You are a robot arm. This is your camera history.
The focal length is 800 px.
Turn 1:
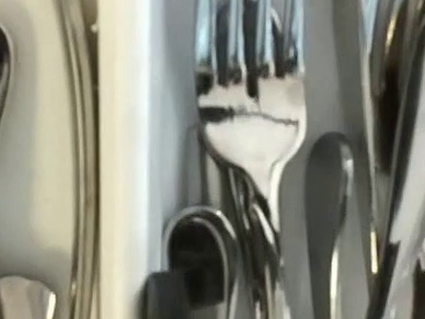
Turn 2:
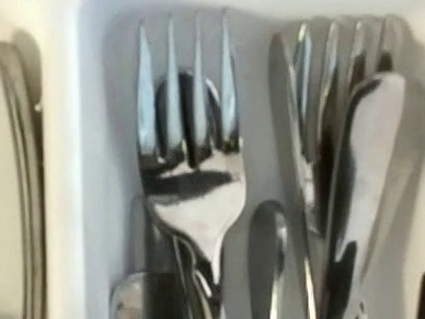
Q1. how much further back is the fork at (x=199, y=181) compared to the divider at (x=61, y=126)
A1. around 35 mm

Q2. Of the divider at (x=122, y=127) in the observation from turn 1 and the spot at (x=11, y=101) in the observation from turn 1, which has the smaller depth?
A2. the divider at (x=122, y=127) in the observation from turn 1

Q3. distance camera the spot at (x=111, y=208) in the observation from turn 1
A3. around 167 mm

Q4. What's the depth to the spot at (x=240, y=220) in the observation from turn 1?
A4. around 195 mm

